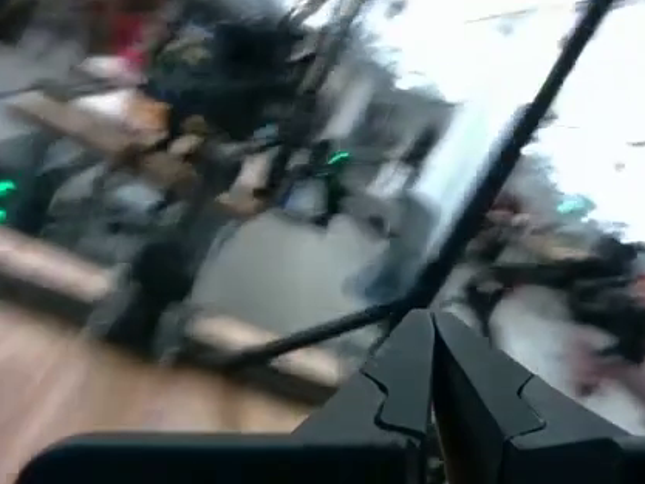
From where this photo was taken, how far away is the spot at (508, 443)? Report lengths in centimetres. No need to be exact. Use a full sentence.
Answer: Looking through the camera, the spot at (508, 443) is about 5 cm away.
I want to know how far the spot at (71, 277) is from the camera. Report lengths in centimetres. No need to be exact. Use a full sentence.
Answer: In this image, the depth of the spot at (71, 277) is roughly 82 cm.
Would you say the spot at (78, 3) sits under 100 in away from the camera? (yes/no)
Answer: No.
